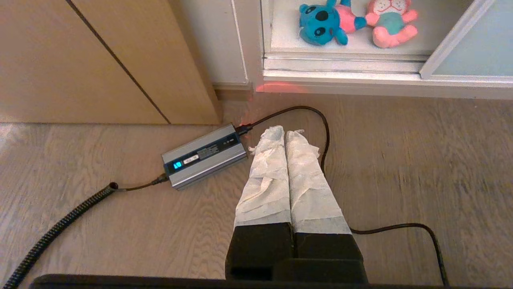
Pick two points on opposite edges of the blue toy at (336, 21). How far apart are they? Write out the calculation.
Real size ~ 20.0 cm
Edges: (299, 23), (366, 21)
Apparent size = sqrt((366 - 299)**2 + (23 - 21)**2) = 67 px
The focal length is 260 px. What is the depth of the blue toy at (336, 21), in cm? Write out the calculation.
Depth = focal length * real size / apparent size = 260 * 20.0 / 67 = 77.6 cm
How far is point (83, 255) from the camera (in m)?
0.724
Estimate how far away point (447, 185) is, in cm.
72.4
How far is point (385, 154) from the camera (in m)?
0.770
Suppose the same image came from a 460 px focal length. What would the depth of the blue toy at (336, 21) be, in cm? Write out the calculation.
Depth = focal length * real size / apparent size = 460 * 20.0 / 67 = 137.3 cm
